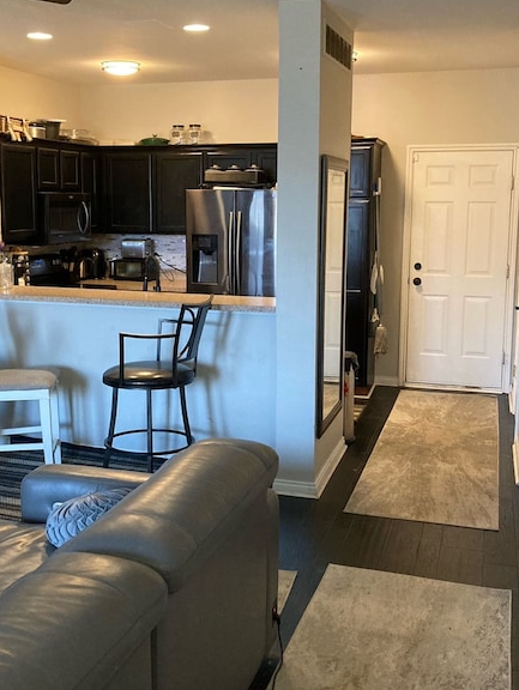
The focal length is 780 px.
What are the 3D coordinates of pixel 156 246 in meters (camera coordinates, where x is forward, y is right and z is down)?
(7.18, -0.96, -0.92)

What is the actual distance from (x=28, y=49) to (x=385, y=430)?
359 centimetres

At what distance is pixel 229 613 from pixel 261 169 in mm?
4738

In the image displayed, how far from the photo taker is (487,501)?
4.21 m

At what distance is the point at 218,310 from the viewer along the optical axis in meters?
4.39

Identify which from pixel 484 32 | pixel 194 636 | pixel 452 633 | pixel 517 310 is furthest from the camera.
pixel 517 310

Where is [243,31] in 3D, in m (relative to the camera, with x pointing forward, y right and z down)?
(4.60, -0.09, -1.89)

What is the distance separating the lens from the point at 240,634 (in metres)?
2.28

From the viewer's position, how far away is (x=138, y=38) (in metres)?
4.81

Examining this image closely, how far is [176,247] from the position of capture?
720 cm

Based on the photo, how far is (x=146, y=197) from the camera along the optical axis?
270 inches

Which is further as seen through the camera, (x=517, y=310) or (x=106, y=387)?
(x=517, y=310)

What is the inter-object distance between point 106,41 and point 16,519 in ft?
9.92

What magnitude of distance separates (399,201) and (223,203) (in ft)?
5.06

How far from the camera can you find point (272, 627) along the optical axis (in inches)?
105

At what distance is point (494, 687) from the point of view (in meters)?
2.60

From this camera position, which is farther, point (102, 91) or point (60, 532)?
point (102, 91)

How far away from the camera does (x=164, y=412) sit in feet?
15.4

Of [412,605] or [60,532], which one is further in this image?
[412,605]

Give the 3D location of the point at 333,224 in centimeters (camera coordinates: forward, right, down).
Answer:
(435, 42, -68)

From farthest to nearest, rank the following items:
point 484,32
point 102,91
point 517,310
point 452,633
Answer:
point 102,91 → point 517,310 → point 484,32 → point 452,633

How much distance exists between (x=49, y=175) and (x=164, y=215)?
3.70 feet

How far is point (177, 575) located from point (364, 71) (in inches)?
208
